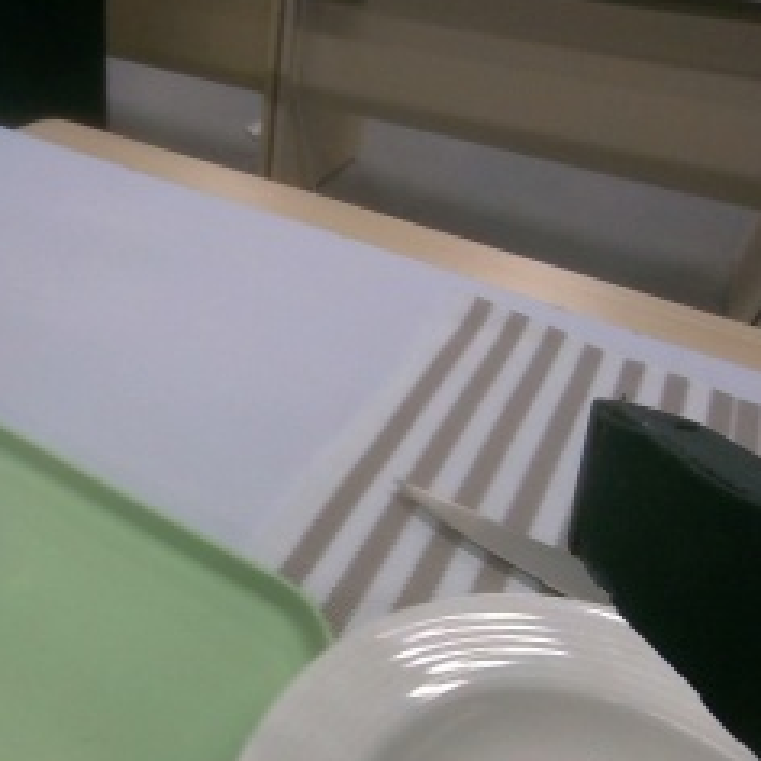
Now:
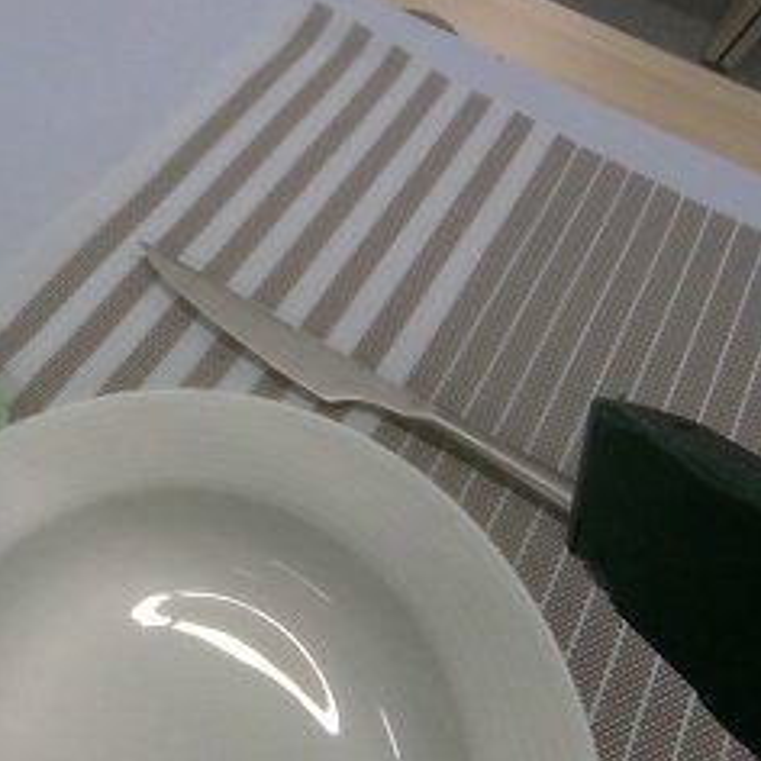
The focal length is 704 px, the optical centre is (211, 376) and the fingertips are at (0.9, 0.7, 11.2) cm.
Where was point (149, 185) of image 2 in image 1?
[383, 431]
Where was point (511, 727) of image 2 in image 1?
out of view
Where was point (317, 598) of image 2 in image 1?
out of view
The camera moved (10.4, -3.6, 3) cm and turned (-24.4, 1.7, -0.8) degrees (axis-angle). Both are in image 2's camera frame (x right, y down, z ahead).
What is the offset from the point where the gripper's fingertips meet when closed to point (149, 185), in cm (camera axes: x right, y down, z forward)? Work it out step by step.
Same point in image 1: (383, 431)
Lens distortion: small
Without the rotation = (383, 431) rotated by (24.4, -1.7, 0.8) degrees = (372, 124)
Parallax in x = 372 − 149 = 223 px
Pixels from centre = 372 − 211 = 161 px
Depth = (focal length × move right − pixels from centre × move ahead) / parallax = (704 × 10.4 − 161 × 3) / 223 = (7321.6 − 483) / 223 = 6838.6 / 223 = 30.7 cm
Right of the camera = (x − centre x) × depth / focal length = (149 − 211) × 30.7 / 704 = -2.7 cm
Down from the camera = (y − centre y) × depth / focal length = (185 − 376) × 30.7 / 704 = -8.3 cm
Offset = (right, down, depth) − fingertips = (-2.7, -8.3, 30.7) − (0.9, 0.7, 11.2) = (-3.6, -9.0, 19.5) cm
Would closing now pinch that exact spot? no
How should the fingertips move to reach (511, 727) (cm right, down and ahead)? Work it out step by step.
Same point in image 1: out of view, so can't triangulate
Depth ≈ 18.3 cm
Right of the camera = (x − centre x) × depth / focal length = (511 − 211) × 18.3 / 704 = 7.8 cm
Down from the camera = (y − centre y) × depth / focal length = (727 − 376) × 18.3 / 704 = 9.1 cm
Offset = (right, down, depth) − fingertips = (7.8, 9.1, 18.3) − (0.9, 0.7, 11.2) = (6.9, 8.4, 7.1) cm
Would closing now pinch that exact spot? no
